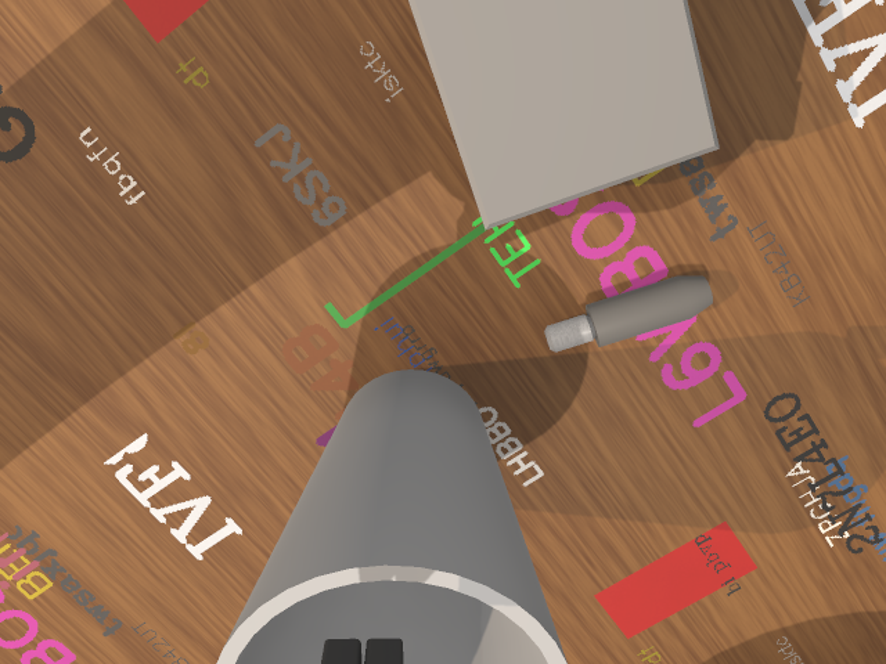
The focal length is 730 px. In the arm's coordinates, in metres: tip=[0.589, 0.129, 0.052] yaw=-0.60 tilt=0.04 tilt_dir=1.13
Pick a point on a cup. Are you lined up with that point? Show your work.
Cup: pixel (402, 523)
Where the gripper would land: (376, 566)
Error right in the image ≈ 0.005 m
Error up in the image ≈ 0.002 m
Image right, in the arm's axes = (cos(yaw), sin(yaw)) = (cos(-0.60), sin(-0.60)) = (0.825, -0.565)
Image up, in the arm's axes = (-sin(yaw), cos(yaw)) = (0.565, 0.825)
Move = error right × image right + error up × image up = 0.005 × (0.825, -0.565) + 0.002 × (0.565, 0.825) = (0.005, -0.001) m
Goal = tip + move = (0.589, 0.129) + (0.005, -0.001) = (0.594, 0.128) m
Distance to move = √(0.005² + (-0.001)²) = 0.005 m
Lined up (within 0.02 m)? 0.005 < 0.02, so yes
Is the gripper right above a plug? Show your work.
Plug: pixel (633, 313)
Where the gripper would land: (376, 566)
Error right in the image ≈ 0.068 m
Error up in the image ≈ 0.016 m
Image right, in the arm's axes = (cos(yaw), sin(yaw)) = (cos(-0.60), sin(-0.60)) = (0.825, -0.565)
Image up, in the arm's axes = (-sin(yaw), cos(yaw)) = (0.565, 0.825)
Move = error right × image right + error up × image up = 0.068 × (0.825, -0.565) + 0.016 × (0.565, 0.825) = (0.065, -0.025) m
Goal = tip + move = (0.589, 0.129) + (0.065, -0.025) = (0.654, 0.104) m
Distance to move = √(0.065² + (-0.025)²) = 0.070 m
Lined up (within 0.02 m)? 0.070 ≥ 0.02, so no
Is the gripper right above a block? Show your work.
Block: pixel (565, 94)
Where the gripper would land: (376, 566)
Error right in the image ≈ 0.037 m
Error up in the image ≈ 0.076 m
Image right, in the arm's axes = (cos(yaw), sin(yaw)) = (cos(-0.60), sin(-0.60)) = (0.825, -0.565)
Image up, in the arm's axes = (-sin(yaw), cos(yaw)) = (0.565, 0.825)
Move = error right × image right + error up × image up = 0.037 × (0.825, -0.565) + 0.076 × (0.565, 0.825) = (0.073, 0.042) m
Goal = tip + move = (0.589, 0.129) + (0.073, 0.042) = (0.662, 0.171) m
Distance to move = √(0.073² + 0.042²) = 0.084 m
Lined up (within 0.02 m)? 0.084 ≥ 0.02, so no
